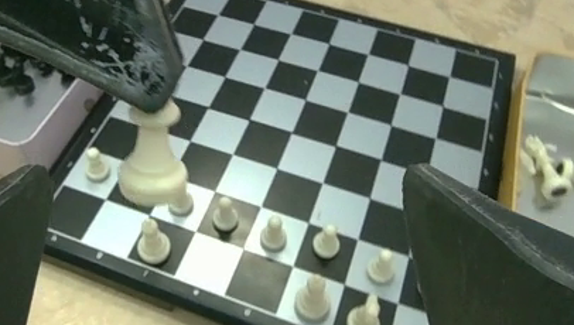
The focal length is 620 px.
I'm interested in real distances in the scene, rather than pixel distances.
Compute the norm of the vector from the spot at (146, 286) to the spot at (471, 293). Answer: 0.275 meters
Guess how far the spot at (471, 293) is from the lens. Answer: 0.113 meters
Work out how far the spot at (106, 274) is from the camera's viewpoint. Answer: 0.361 meters
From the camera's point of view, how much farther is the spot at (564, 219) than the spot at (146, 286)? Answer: 0.064 meters
